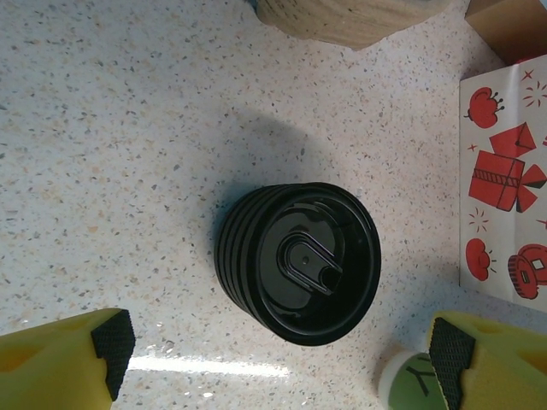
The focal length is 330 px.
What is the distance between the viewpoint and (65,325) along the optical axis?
79mm

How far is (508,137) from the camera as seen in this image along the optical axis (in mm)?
289

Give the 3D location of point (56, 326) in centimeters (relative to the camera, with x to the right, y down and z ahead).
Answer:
(-5.1, 2.9, 7.8)

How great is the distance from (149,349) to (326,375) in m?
0.149

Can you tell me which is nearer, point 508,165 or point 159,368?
point 159,368

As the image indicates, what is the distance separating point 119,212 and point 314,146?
0.147m

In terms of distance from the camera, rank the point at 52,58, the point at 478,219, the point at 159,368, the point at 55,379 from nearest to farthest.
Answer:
the point at 55,379
the point at 52,58
the point at 159,368
the point at 478,219

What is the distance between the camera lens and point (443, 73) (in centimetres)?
31.5

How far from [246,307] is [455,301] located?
10.53 inches

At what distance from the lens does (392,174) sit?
296 mm

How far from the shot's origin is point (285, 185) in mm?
192

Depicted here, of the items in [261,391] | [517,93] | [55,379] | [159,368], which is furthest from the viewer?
[517,93]

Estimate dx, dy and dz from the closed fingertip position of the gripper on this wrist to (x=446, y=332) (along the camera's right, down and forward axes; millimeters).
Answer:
(42, -2, -10)

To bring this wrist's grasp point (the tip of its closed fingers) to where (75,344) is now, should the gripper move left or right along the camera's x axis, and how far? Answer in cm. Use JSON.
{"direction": "left", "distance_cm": 4.4}

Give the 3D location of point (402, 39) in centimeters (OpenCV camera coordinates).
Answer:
(11.3, -14.5, 29.1)

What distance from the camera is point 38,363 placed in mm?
63

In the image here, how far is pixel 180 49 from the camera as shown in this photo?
0.693ft

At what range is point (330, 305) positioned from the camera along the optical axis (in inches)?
7.91

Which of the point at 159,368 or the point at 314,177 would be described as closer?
the point at 159,368

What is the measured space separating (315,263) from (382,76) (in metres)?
0.179

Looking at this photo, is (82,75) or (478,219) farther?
(478,219)

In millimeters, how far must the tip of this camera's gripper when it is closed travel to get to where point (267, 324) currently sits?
81

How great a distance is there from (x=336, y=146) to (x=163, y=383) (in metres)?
0.213

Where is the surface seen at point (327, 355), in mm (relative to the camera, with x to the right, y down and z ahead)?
(46, 127, 279)

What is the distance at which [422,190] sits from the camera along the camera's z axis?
1.029ft

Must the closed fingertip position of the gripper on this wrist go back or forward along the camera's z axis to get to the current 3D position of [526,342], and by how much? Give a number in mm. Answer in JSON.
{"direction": "back", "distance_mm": 24}

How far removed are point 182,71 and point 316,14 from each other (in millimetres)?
91
